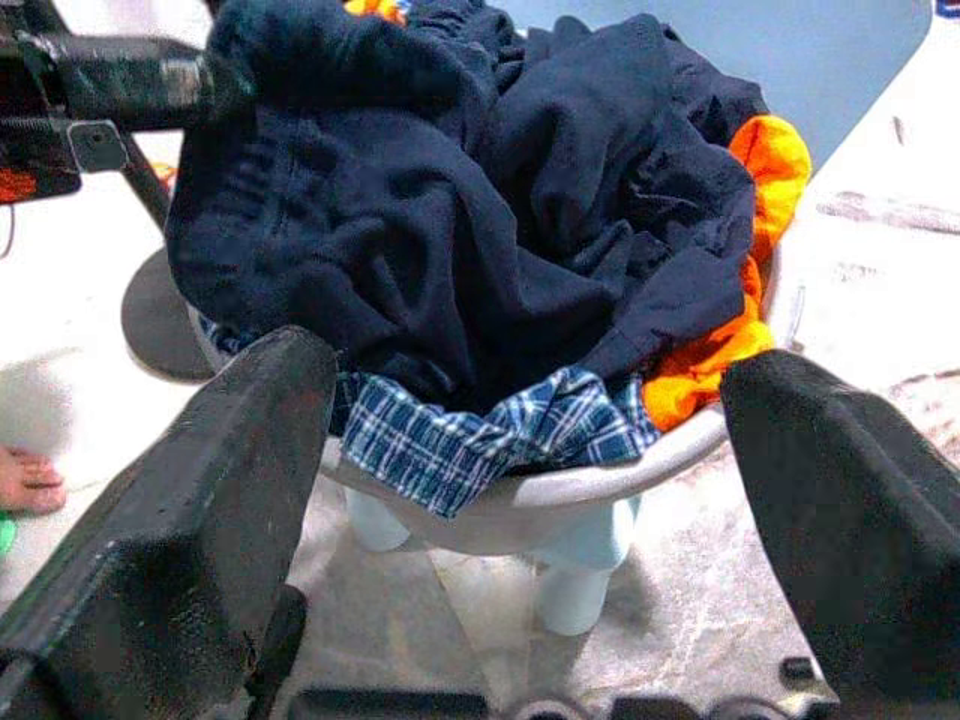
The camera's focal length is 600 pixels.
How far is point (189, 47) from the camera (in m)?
0.231
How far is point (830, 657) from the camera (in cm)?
7.5
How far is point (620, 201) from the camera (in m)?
0.316
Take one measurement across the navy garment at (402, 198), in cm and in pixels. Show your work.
True size: about 27.0 cm
Opposite edges: (179, 179), (751, 230)
Size in the image = sqrt((751 - 179)^2 + (230 - 179)^2) = 574 px
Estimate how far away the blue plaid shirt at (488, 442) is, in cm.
25.3
